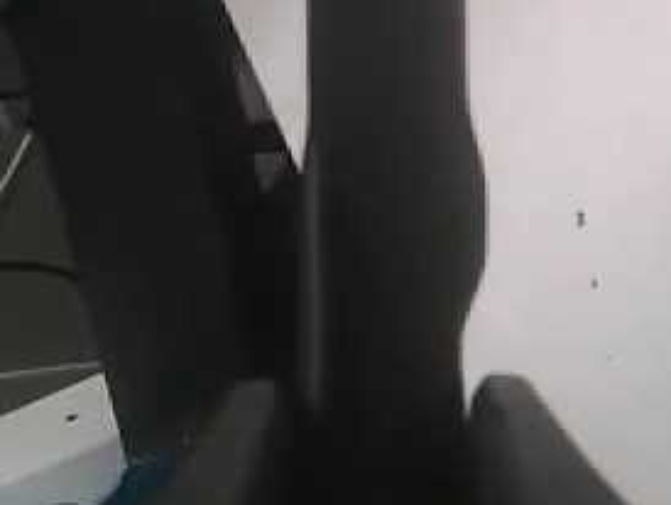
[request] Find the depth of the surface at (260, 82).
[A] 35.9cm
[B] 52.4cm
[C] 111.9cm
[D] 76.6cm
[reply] A
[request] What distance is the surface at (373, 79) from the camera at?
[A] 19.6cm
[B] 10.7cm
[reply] B
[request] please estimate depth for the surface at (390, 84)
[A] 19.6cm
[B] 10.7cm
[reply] B
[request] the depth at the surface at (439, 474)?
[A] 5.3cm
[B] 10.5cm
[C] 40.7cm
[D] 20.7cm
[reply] B
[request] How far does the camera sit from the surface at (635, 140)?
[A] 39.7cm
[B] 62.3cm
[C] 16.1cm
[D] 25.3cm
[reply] D
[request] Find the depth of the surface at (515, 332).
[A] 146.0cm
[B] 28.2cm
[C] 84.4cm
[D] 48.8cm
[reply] B
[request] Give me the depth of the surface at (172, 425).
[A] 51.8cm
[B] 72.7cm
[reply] A
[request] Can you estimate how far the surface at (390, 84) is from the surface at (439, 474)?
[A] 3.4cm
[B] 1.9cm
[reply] A
